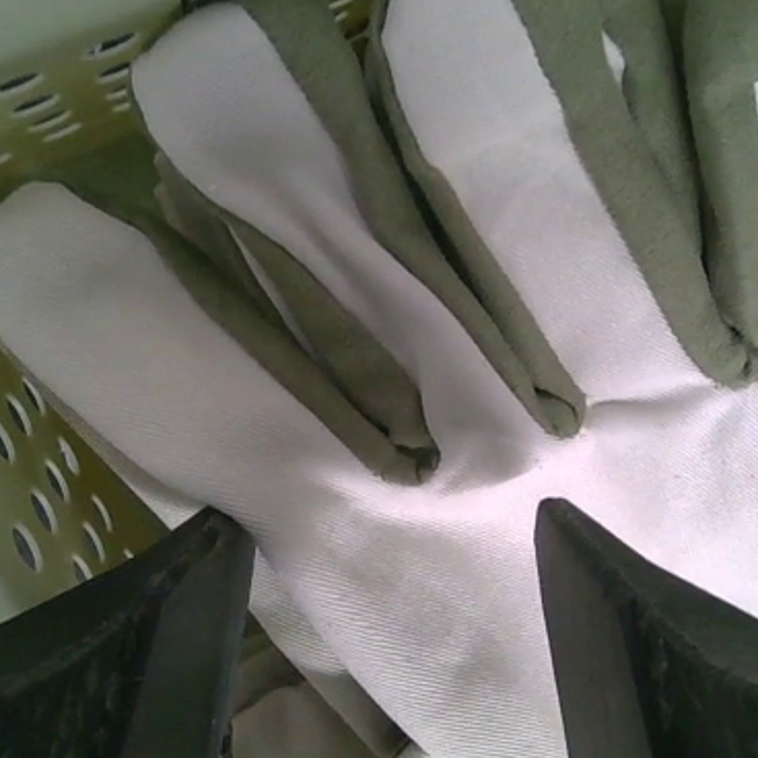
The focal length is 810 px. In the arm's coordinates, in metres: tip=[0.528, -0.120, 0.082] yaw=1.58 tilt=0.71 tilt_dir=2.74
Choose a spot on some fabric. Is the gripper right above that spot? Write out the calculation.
Fabric: pixel (740, 456)
Going straight down, the gripper lands at: (394, 514)
Error right in the picture ≈ 0.072 m
Error up in the picture ≈ 0.005 m
Picture right, in the arm's axes = (cos(yaw), sin(yaw)) = (cos(1.58), sin(1.58)) = (-0.009, 1.000)
Picture up, in the arm's axes = (-sin(yaw), cos(yaw)) = (-1.000, -0.009)
Move = error right · picture right + error up · picture up = 0.072 · (-0.009, 1.000) + 0.005 · (-1.000, -0.009) = (-0.006, 0.072) m
Goal = tip + move = (0.528, -0.120) + (-0.006, 0.072) = (0.522, -0.048) m
Length of the move = √((-0.006)² + 0.072²) = 0.072 m
Lined up (within 0.02 m)? 0.072 ≥ 0.02, so no
